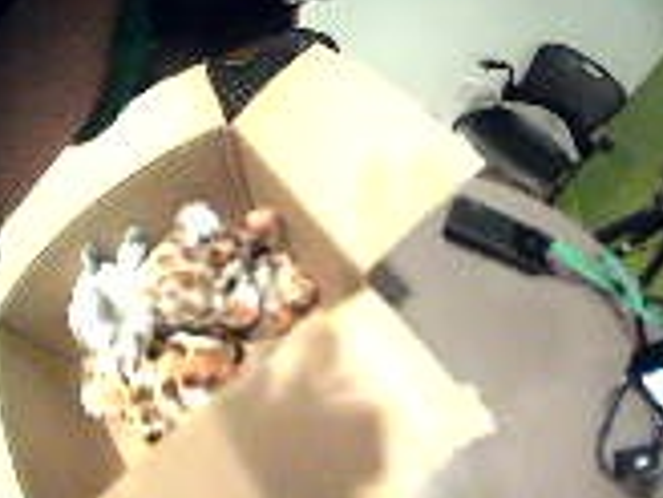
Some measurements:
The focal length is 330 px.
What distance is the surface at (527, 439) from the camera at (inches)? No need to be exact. Roughly 11 in.
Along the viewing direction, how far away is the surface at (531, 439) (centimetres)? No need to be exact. Roughly 27 cm.
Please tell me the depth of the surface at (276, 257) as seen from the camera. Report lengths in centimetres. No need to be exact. Around 31 cm.
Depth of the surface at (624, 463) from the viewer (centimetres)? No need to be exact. Looks like 22 cm.
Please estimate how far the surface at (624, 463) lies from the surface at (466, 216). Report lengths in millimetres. Roughly 383 mm.
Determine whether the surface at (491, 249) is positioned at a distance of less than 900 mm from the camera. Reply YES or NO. YES
